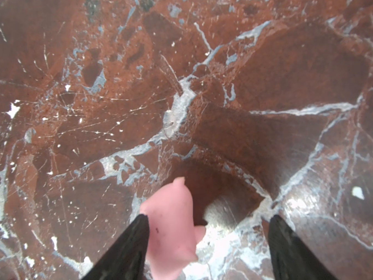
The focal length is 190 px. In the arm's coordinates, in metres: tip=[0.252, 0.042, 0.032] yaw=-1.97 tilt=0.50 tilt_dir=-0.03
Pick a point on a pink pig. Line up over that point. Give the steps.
Pink pig: pixel (172, 224)
Spot straight below the gripper: (212, 200)
Offset right in the picture: about -0.019 m
Offset up in the picture: about -0.006 m
Picture right, in the arm's axes = (cos(yaw), sin(yaw)) = (cos(-1.97), sin(-1.97)) = (-0.389, -0.921)
Picture up, in the arm's axes = (-sin(yaw), cos(yaw)) = (0.921, -0.389)
Move = offset right * picture right + offset up * picture up = -0.019 * (-0.389, -0.921) + (-0.006) * (0.921, -0.389) = (0.002, 0.020) m
New position = tip + move = (0.252, 0.042) + (0.002, 0.020) = (0.254, 0.062) m
Distance to move = sqrt(0.002^2 + 0.020^2) = 0.02010 m
Lined up already (within 0.02 m)? 0.02010 >= 0.02, so no
